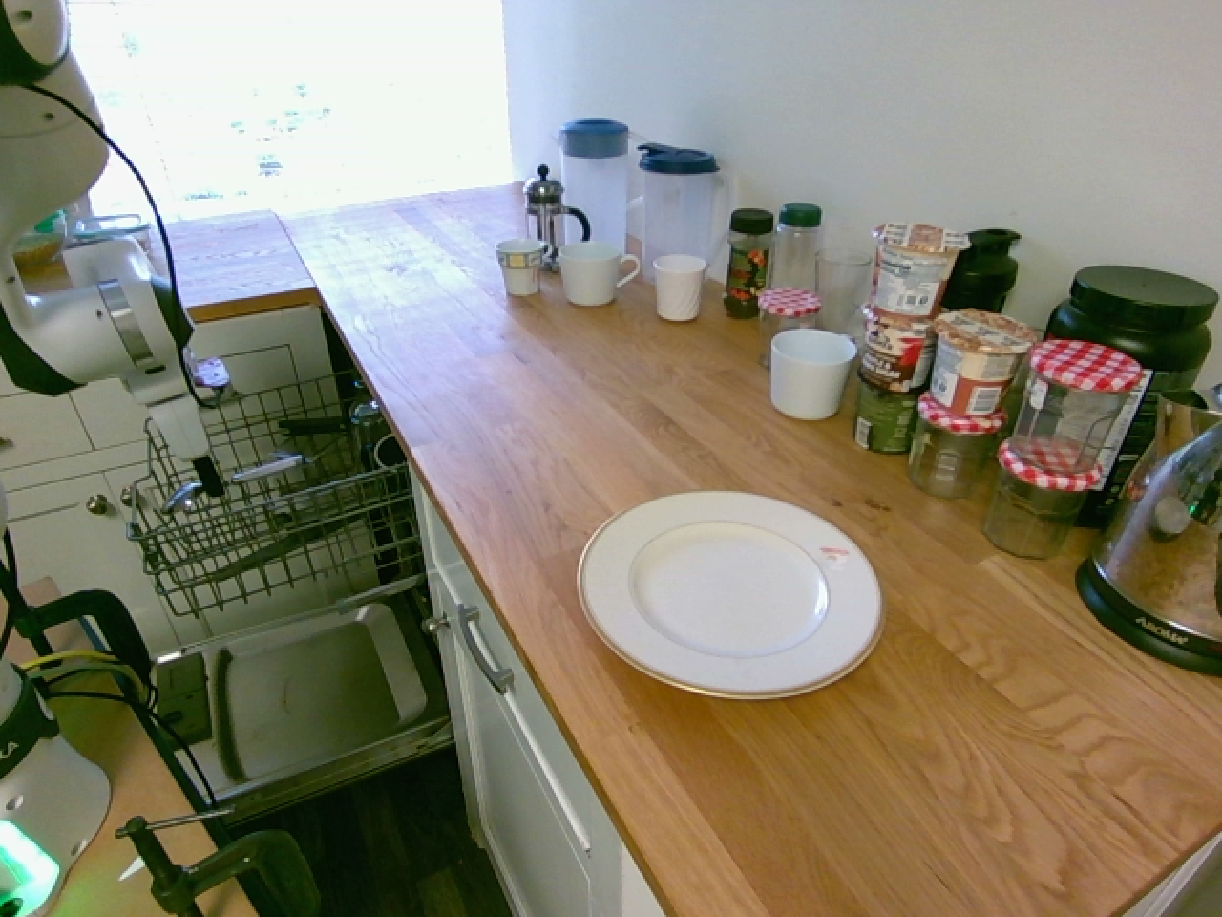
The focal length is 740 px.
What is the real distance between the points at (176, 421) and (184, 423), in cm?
0.8
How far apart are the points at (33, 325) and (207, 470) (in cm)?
30.6
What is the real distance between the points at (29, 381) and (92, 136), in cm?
27.5
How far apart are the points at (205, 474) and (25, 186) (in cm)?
45.8
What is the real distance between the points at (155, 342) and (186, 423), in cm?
12.1
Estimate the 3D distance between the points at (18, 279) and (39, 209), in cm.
9.4
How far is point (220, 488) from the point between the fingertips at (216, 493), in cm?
1.9
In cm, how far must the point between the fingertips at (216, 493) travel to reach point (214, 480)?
3.1
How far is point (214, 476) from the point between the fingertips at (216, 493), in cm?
3.8
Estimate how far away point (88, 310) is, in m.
0.777
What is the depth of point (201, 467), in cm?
99.3
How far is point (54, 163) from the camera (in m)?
0.618
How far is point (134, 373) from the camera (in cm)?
81.4
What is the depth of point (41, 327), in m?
0.747
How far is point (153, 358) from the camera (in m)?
0.810
